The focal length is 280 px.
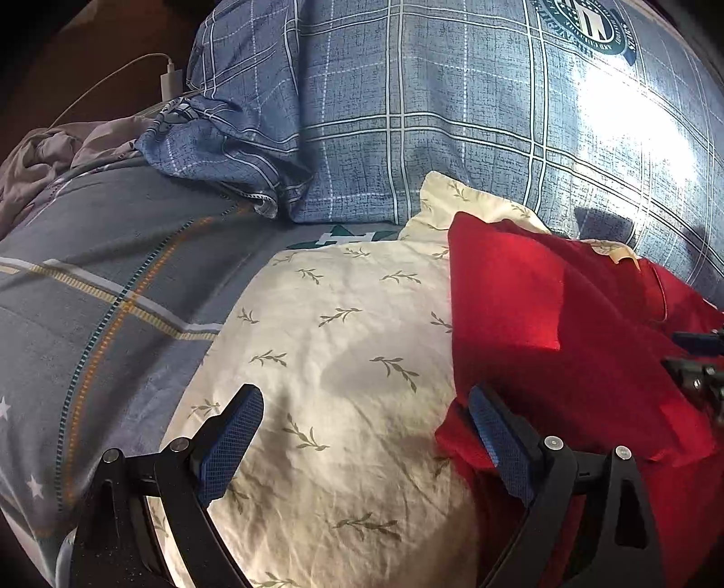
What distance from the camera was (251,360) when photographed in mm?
155

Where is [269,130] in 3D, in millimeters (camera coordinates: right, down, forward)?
(-102, -188, 239)

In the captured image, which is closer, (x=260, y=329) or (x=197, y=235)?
(x=260, y=329)

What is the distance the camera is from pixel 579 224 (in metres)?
0.221

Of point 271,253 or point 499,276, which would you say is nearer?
point 499,276

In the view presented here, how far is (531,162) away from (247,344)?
0.290 m

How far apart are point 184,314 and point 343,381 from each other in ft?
0.494

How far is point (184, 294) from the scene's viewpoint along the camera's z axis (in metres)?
0.194

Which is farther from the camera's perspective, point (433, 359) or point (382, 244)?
point (382, 244)

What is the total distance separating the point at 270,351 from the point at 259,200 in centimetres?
17.8

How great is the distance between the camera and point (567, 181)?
0.202 m

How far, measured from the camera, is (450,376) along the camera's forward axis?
0.134 meters

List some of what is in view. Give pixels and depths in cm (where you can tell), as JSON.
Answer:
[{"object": "cream leaf-print pillow", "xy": [340, 339], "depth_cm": 15.5}, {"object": "grey striped bedsheet", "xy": [113, 272]}, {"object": "blue checked pillow", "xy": [407, 113], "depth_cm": 21.8}, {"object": "red shirt", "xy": [566, 326]}]

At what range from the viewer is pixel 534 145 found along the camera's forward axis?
0.200 metres

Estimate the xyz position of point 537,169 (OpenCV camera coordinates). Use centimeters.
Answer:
(16.7, -13.6, 20.9)

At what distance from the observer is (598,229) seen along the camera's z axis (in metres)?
0.214

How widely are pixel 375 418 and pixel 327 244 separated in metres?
0.187

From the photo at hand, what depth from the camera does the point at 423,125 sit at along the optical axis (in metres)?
0.217
